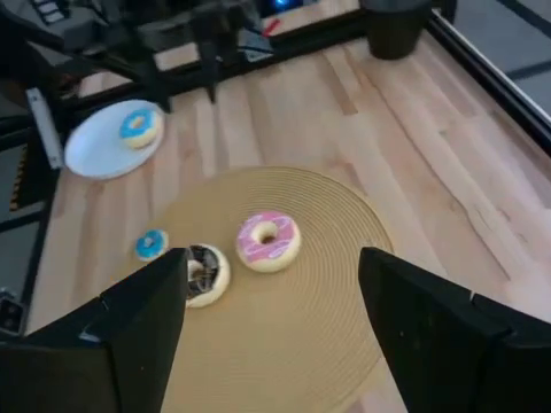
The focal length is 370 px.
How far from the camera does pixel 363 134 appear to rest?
0.578m

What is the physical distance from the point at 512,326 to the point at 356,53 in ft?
2.353

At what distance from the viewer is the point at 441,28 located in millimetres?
672

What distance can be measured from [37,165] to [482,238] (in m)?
2.304

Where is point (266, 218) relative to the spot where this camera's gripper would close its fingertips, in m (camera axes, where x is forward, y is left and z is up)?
(0.370, 0.014, 0.003)

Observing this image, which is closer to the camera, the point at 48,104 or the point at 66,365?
the point at 66,365

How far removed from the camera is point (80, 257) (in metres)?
0.537

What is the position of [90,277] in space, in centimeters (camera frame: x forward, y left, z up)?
(51.2, 26.5, -10.1)

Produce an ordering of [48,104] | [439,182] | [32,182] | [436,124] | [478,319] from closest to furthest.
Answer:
[478,319] → [439,182] → [436,124] → [48,104] → [32,182]

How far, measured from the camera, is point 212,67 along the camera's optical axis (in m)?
0.335

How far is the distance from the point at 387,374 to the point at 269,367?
0.119 m

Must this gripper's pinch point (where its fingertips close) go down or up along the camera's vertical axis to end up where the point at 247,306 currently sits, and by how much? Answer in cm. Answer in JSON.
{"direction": "down", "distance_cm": 10.1}

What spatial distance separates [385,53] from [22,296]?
70.4cm

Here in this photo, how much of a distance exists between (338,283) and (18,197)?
6.852 feet

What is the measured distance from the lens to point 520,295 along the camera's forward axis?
0.401 meters

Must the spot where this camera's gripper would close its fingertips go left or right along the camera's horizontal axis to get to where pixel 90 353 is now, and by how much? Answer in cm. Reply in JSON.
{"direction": "left", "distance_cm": 2.9}

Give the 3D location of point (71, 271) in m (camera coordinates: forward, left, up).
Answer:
(0.524, 0.299, -0.095)

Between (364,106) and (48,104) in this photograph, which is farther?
(48,104)

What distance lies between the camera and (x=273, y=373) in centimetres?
39.4

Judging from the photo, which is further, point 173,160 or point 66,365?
point 173,160

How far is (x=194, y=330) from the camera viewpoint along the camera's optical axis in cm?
43.6

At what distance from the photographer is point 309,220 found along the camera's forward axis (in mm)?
499

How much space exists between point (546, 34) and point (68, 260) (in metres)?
2.331

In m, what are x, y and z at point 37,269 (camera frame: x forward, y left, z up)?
(0.538, 0.363, -0.095)

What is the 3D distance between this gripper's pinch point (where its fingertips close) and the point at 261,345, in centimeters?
33.3

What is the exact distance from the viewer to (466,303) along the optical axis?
0.250ft

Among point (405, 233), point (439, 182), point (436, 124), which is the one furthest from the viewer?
point (436, 124)
